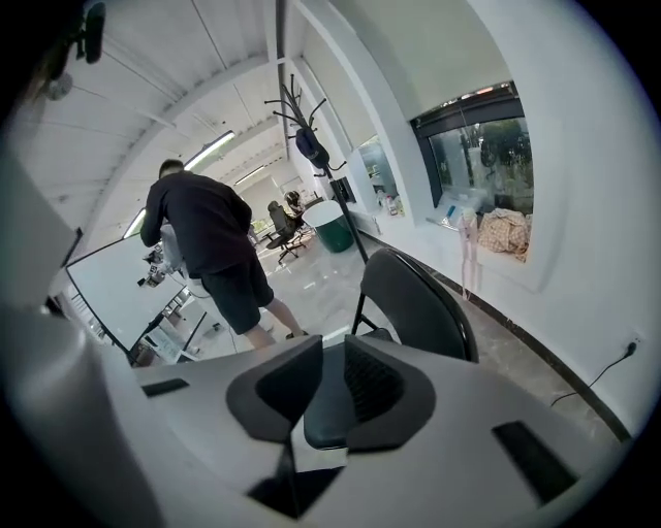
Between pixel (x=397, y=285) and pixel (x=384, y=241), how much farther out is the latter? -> 1486 millimeters.
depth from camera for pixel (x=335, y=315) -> 1335 millimeters.
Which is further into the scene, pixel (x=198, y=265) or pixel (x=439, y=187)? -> Pixel (x=439, y=187).
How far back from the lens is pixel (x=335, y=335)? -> 1149 millimeters.
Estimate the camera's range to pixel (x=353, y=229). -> 1176 millimeters.
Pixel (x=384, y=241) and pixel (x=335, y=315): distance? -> 1037 millimeters.
